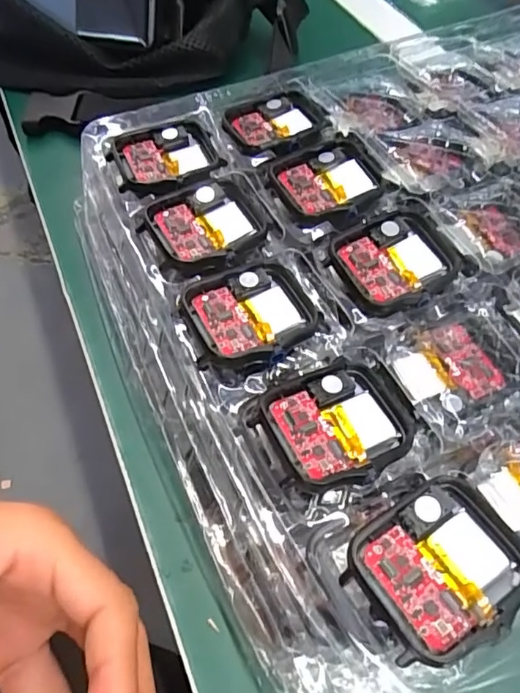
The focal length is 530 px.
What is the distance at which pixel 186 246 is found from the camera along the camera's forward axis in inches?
8.24

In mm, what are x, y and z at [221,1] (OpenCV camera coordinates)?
(-30, -267, 413)

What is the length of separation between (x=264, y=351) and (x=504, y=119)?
0.618ft

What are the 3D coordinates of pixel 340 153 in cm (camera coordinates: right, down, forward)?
(3.6, -8.6, 23.8)

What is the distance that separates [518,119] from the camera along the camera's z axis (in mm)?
265

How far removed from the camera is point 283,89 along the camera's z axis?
0.267 meters

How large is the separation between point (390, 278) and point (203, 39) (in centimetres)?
28.7

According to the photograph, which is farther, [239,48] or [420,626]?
[239,48]

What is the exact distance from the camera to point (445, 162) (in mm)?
245

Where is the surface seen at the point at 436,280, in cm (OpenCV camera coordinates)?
(6.8, -2.6, 20.6)

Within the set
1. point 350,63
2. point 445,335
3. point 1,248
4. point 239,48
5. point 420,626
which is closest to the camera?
point 420,626

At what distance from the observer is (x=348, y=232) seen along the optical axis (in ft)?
0.691

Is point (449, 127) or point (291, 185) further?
point (449, 127)

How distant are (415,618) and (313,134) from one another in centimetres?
20.1

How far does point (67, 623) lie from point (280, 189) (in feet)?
0.638

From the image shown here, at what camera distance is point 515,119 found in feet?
0.869

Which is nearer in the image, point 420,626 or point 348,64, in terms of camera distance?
point 420,626

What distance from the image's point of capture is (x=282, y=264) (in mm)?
206

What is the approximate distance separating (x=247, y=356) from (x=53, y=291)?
1.170 meters

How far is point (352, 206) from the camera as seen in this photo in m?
0.222

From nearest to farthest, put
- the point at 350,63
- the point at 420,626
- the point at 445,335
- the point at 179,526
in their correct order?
the point at 420,626 < the point at 445,335 < the point at 179,526 < the point at 350,63

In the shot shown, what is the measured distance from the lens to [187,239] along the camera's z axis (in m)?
0.211
